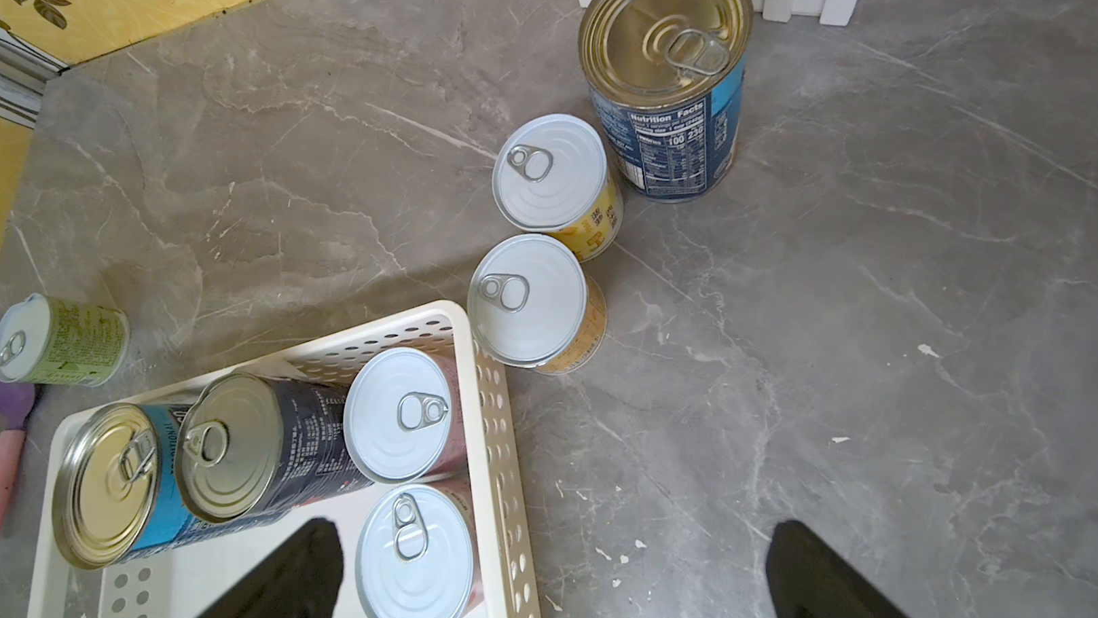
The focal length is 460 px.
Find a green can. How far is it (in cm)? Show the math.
Location: (58, 341)
Edges: (57, 383), (62, 300)
Size in the image = √((62 − 57)² + (383 − 300)²) = 83 px
Actual size ≈ 7.2 cm
Distance = focal length × actual size ÷ size in the image = 460 × 7.2 ÷ 83 = 39.9 cm
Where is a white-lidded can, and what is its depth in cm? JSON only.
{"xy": [403, 420], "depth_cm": 27.6}
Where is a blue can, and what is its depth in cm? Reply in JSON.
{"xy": [669, 15], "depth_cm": 23.8}
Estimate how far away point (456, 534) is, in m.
0.25
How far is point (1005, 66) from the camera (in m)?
0.29
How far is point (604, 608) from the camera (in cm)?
27.6
